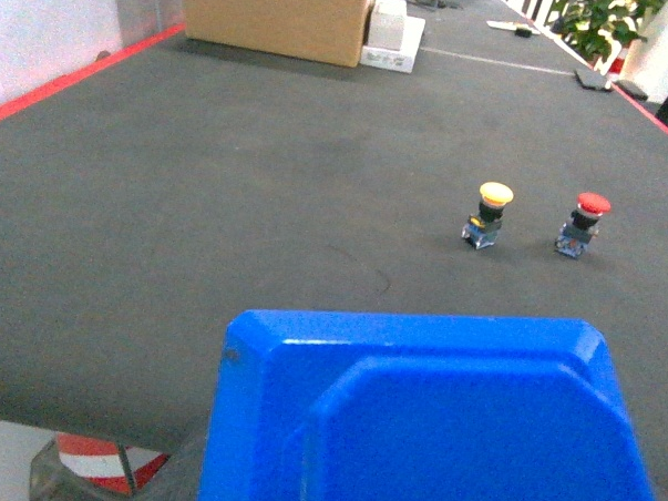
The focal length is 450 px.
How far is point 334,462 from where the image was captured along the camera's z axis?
0.05m

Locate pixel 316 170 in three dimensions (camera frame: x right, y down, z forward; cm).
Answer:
(-2.8, -12.6, 71.4)

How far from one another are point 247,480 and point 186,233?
1.686ft

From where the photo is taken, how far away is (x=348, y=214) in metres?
0.62

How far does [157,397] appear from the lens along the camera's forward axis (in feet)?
1.25

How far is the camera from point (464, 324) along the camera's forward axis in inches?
3.16

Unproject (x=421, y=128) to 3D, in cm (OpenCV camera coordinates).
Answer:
(17.6, -24.7, 91.3)

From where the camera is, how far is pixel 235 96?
92.6 centimetres

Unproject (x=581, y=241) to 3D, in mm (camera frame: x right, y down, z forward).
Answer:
(321, -12, 580)

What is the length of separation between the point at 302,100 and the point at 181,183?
418 millimetres

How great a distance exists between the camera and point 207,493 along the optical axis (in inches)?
2.69

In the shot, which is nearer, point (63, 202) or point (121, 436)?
point (121, 436)

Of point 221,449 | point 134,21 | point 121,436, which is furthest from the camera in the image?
point 134,21

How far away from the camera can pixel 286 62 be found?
115.4 centimetres

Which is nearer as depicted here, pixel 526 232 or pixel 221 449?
pixel 221 449

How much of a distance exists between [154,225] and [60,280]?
12.6 cm

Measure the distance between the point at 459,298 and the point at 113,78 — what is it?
2.749 ft

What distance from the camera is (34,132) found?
0.71 m

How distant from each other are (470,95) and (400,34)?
0.24m

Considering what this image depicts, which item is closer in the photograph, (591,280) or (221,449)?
(221,449)

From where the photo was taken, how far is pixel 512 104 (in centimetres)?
111.7

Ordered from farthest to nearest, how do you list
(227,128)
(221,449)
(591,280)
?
(227,128) → (591,280) → (221,449)

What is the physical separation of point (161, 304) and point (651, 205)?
0.79m
